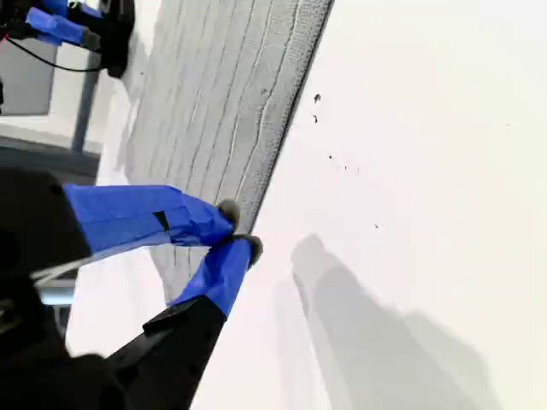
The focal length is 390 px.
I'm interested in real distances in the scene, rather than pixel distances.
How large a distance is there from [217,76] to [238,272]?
0.169 m

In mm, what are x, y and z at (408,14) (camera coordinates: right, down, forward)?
(41, -60, 122)

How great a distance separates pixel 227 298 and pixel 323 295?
0.152ft

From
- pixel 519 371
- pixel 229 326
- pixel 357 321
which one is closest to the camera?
pixel 519 371

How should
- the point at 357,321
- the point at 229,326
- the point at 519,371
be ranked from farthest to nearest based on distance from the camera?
the point at 229,326 > the point at 357,321 > the point at 519,371

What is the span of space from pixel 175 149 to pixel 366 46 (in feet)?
0.697

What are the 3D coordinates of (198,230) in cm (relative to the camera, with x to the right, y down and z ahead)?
(-2.2, 0.7, 11.0)

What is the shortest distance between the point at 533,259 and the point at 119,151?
55.1 cm

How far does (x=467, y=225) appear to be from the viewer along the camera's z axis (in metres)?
0.100

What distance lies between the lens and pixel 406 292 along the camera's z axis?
0.113 m

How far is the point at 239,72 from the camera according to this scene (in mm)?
218

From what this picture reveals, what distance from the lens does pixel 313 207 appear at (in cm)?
15.1

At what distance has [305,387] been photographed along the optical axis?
0.473 feet

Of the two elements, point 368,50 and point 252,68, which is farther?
point 252,68

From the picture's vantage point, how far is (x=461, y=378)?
0.097m

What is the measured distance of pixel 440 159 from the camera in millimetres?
108

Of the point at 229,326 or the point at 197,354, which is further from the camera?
the point at 229,326

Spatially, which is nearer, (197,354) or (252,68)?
(197,354)

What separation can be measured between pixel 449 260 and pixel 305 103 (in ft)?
0.295

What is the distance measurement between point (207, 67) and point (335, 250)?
18.5 centimetres

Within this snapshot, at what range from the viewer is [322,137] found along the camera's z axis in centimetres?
15.1

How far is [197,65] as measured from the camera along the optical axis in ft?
0.940

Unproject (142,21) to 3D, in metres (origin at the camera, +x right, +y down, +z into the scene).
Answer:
(-0.171, -0.233, 0.495)
